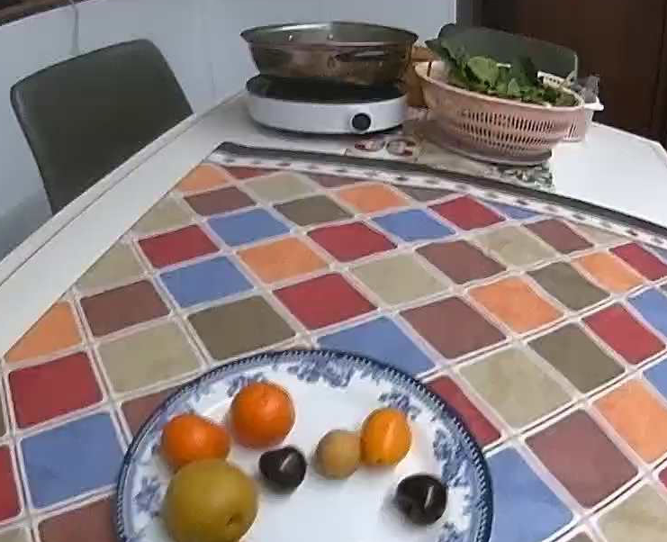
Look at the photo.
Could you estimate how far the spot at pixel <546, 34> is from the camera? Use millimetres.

The spot at pixel <546, 34> sits about 2068 millimetres away.

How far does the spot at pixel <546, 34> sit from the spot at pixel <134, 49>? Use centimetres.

Around 177.9 centimetres.

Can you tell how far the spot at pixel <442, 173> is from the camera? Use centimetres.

Depth: 71.6 centimetres.

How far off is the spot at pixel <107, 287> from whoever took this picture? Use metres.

Roughly 0.479 metres from the viewpoint.

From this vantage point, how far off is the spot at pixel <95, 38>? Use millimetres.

Close to 1319 millimetres.

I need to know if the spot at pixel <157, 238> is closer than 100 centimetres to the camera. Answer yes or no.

Yes

